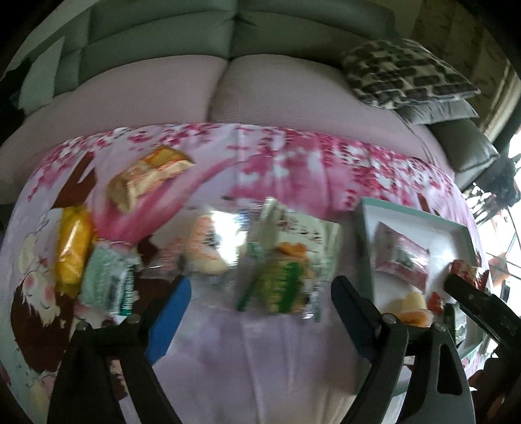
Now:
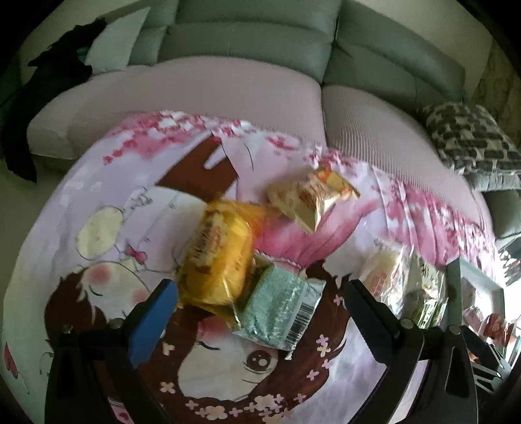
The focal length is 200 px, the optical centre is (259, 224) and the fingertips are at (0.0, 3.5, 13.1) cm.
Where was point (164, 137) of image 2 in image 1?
[60, 166]
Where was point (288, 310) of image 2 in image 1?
[103, 281]
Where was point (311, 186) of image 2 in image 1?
[129, 172]
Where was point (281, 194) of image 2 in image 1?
[113, 187]
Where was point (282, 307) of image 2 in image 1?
[99, 280]
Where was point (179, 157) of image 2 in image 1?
[66, 180]
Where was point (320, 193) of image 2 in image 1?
[135, 176]
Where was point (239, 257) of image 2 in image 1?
[69, 247]
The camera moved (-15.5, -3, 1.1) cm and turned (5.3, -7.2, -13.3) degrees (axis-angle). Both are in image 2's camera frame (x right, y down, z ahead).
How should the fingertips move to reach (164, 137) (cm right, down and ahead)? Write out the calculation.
Same point in image 1: (60, 166)
Lens distortion: too large to triangulate
Depth ≈ 25.0 cm
Right of the camera ≈ -14.0 cm
Down from the camera ≈ -12.8 cm
Offset = (right, down, depth) - fingertips = (-14.0, -12.8, 25.0) - (0.0, 3.5, 13.1) = (-14.0, -16.3, 11.9) cm
Would the fingertips close on that exact spot? no
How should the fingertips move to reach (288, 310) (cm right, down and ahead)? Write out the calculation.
Same point in image 1: (103, 281)
Lens distortion: too large to triangulate
Depth ≈ 13.8 cm
Right of the camera ≈ 2.1 cm
Down from the camera ≈ 6.3 cm
Offset = (right, down, depth) - fingertips = (2.1, 6.3, 13.8) - (0.0, 3.5, 13.1) = (2.1, 2.8, 0.7) cm
Would the fingertips close on that exact spot? no
